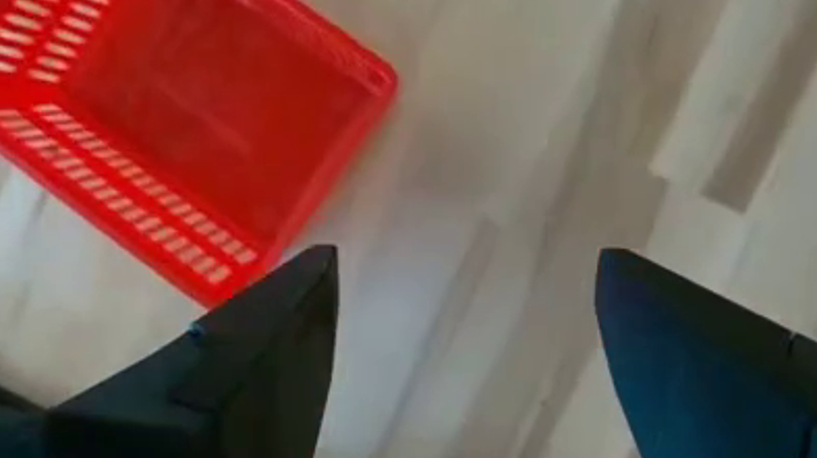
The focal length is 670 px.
find the forward offset of the red basket near column 158, row 83 from the fingertips along the tool axis
Use inches.
Something like 8.0 inches.
left shift needed to align gripper with the red basket near column 158, row 83? (yes/no)
Yes.
